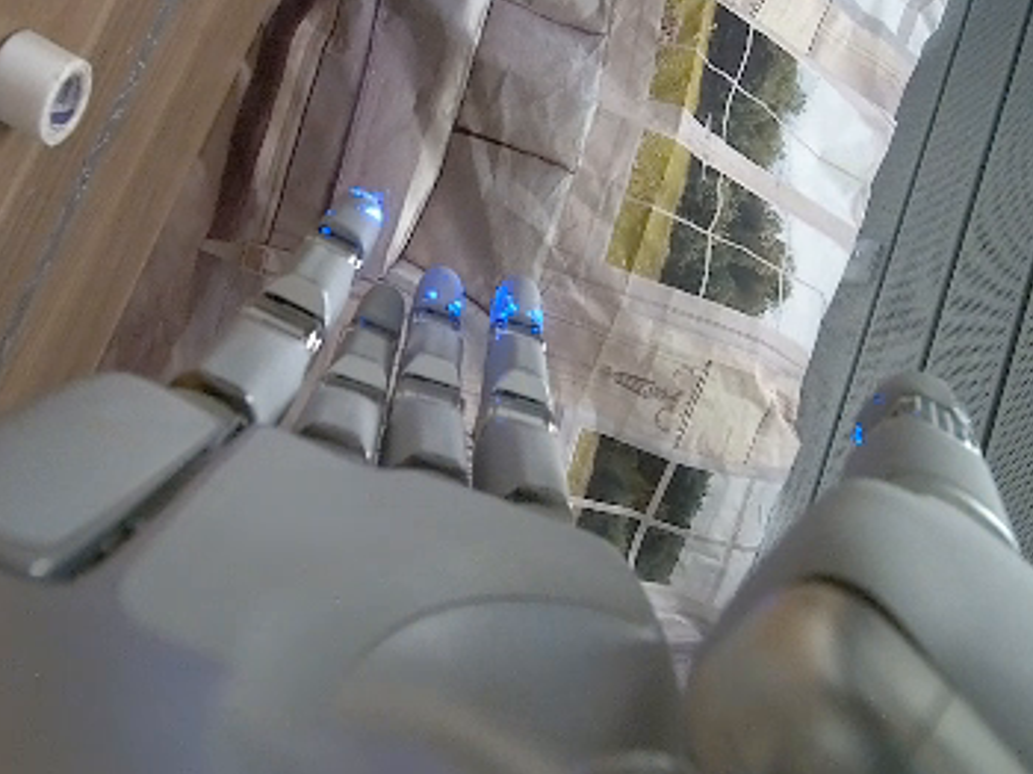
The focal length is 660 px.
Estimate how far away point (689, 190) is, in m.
0.780
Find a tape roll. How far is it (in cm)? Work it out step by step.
Pixel: (36, 87)
Endpoints: (15, 131), (57, 46)
Span in the image = sqrt((57 - 15)^2 + (131 - 46)^2) = 95 px
Actual span: about 4.0 cm
Distance = focal length * actual span / span in the image = 660 * 4.0 / 95 = 27.8 cm
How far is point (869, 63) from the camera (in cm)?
97.8
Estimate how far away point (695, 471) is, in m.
0.828
